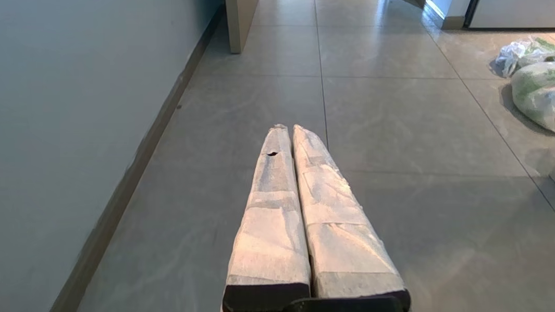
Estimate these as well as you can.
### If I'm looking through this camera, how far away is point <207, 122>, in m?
1.278 meters

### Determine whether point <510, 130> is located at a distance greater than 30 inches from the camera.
yes

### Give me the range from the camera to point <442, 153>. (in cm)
115.2 centimeters

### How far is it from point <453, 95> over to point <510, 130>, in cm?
26.1 centimeters

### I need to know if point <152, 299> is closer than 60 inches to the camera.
yes

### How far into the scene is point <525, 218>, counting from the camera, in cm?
95.3 centimeters

